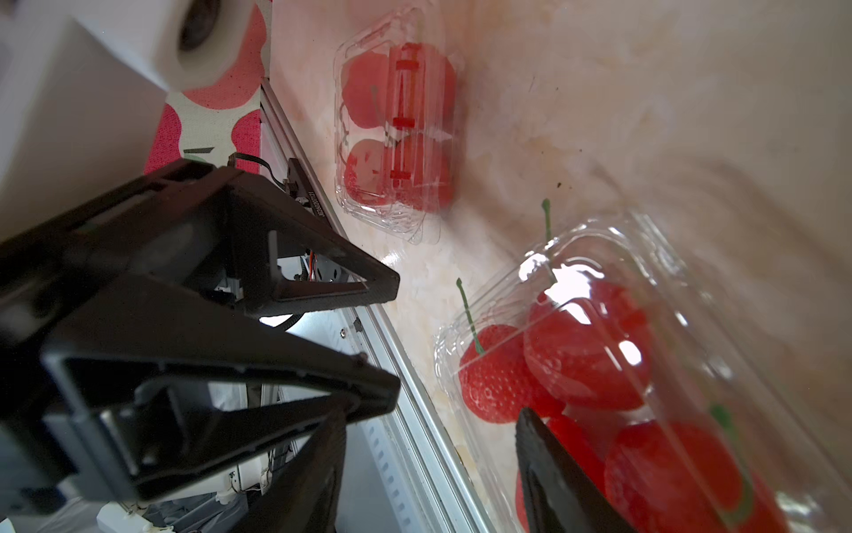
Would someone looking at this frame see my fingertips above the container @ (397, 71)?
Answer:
No
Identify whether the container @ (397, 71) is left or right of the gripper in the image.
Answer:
Left
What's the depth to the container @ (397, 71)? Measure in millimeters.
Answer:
144 millimeters
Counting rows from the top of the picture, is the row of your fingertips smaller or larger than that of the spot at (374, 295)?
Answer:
Larger
